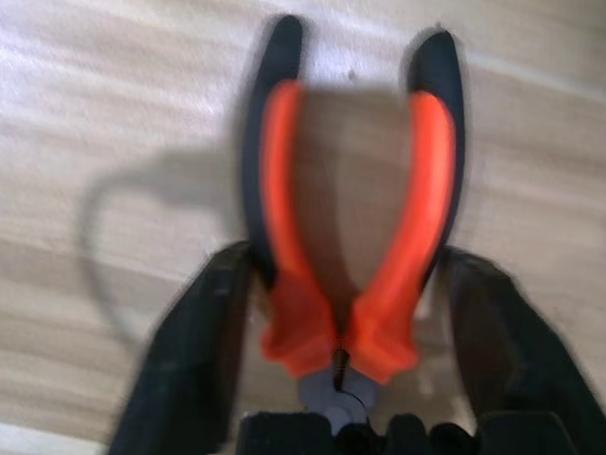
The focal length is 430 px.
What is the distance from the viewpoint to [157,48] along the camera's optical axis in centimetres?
11.1

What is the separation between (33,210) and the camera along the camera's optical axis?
0.387 feet

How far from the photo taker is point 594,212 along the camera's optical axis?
115mm

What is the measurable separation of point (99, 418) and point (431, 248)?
0.108m

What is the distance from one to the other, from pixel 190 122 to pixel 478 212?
0.081 meters

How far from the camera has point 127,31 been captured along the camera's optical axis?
110 mm

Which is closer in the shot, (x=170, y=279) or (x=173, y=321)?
(x=173, y=321)

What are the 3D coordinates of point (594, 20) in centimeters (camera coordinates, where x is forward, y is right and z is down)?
(10.8, 7.4, -5.3)

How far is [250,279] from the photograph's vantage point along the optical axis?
0.373 feet

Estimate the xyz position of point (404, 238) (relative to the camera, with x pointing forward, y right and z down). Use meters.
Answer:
(0.104, 0.025, 0.003)

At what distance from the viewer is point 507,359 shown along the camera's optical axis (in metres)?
0.080

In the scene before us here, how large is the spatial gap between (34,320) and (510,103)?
14.4 centimetres

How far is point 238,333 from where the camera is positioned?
3.99 inches

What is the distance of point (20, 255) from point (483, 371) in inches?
4.85

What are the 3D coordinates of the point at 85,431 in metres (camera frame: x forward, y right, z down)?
(0.128, -0.065, 0.061)

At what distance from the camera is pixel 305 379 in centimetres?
11.4

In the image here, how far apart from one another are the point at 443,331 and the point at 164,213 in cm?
8.7

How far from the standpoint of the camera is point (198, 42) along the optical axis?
11.0 centimetres

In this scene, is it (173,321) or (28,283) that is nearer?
(173,321)

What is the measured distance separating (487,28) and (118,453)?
12.1 cm
